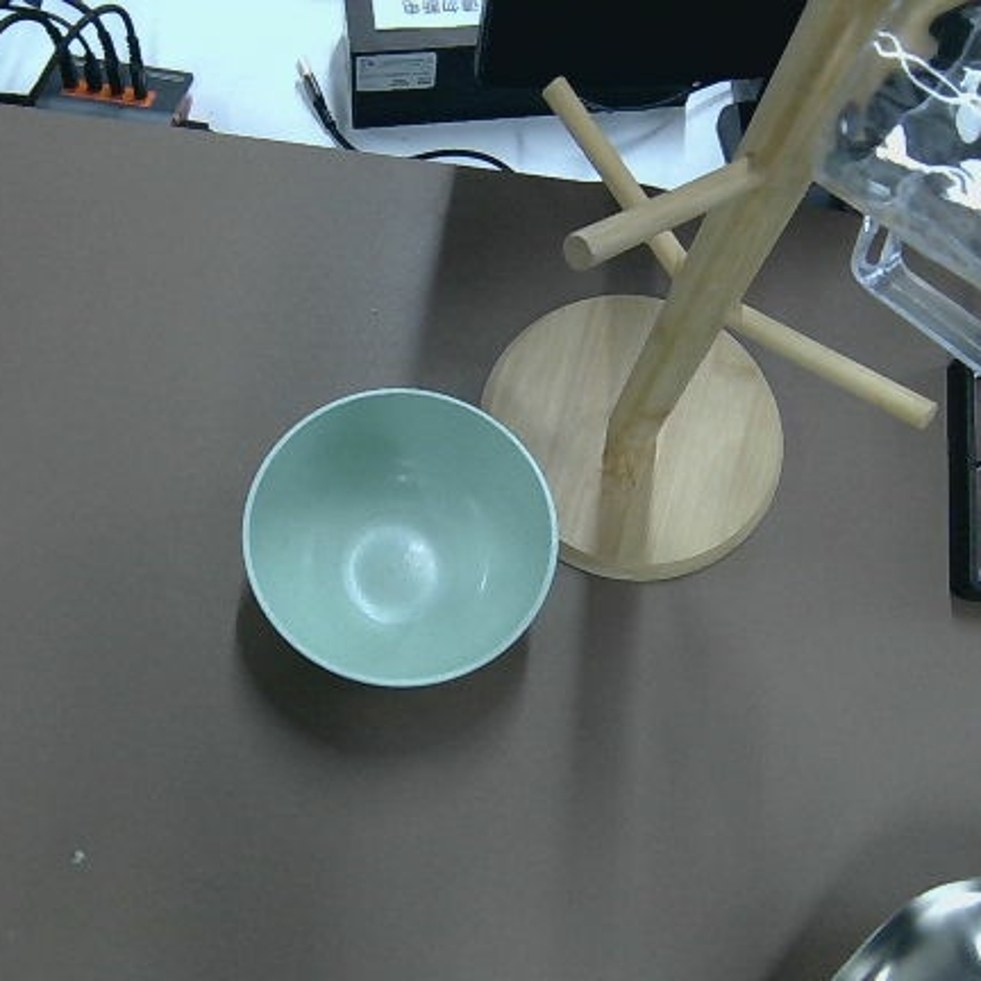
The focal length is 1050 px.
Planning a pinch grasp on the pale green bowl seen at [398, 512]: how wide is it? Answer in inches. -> 5.3in
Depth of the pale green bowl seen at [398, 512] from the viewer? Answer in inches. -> 19.6in
